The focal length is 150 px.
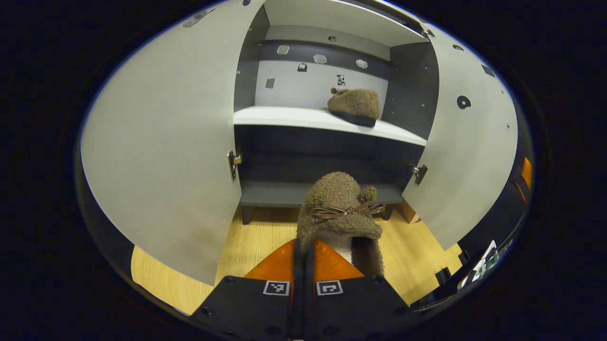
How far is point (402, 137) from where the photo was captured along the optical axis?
0.30 m

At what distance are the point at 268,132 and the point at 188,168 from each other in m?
0.42

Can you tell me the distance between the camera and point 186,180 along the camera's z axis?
0.13 m

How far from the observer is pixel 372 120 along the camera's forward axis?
10.75 inches

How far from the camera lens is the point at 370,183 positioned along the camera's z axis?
0.47m

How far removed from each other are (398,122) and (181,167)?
620 mm

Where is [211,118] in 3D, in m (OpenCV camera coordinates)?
(-0.130, -0.085, 0.173)

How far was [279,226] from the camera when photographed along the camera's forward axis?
40.7 cm

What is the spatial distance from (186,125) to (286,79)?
46.3cm

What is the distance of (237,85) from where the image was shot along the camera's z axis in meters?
0.28

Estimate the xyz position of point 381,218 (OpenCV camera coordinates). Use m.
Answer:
(0.287, 0.197, 0.484)

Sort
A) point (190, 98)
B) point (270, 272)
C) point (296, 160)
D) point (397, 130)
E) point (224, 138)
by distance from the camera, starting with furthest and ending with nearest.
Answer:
1. point (296, 160)
2. point (397, 130)
3. point (224, 138)
4. point (190, 98)
5. point (270, 272)

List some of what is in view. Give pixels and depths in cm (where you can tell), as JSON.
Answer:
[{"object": "fuzzy brown slipper", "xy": [342, 208]}, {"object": "matching slipper", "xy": [356, 105], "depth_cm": 27.4}, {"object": "wooden floor", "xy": [251, 241], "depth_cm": 33.6}, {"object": "low dark bottom shelf", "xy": [284, 194], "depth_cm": 37.3}]

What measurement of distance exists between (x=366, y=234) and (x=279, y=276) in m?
0.08

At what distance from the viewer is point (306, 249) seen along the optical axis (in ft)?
0.36

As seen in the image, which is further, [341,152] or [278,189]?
[341,152]

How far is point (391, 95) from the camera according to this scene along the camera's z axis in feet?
1.50

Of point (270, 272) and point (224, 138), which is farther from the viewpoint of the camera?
point (224, 138)
